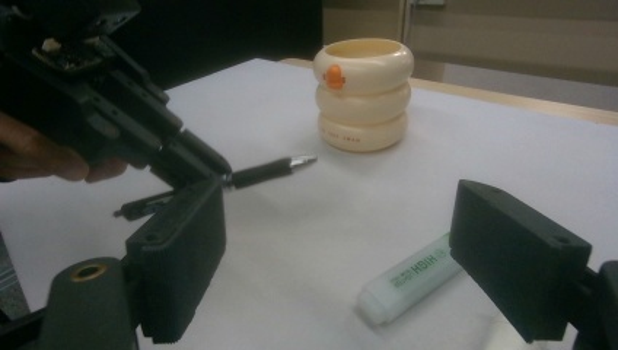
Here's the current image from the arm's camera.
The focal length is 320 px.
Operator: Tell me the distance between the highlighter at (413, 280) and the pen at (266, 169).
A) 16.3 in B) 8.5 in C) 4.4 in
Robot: C)
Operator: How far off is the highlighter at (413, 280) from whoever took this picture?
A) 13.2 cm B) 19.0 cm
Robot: B)
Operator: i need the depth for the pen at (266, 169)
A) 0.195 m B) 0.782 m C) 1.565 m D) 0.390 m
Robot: A)
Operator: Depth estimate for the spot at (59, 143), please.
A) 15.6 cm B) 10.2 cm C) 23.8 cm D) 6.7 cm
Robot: A)
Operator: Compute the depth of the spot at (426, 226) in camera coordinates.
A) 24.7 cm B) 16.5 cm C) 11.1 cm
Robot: A)
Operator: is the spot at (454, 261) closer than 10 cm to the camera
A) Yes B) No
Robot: B)
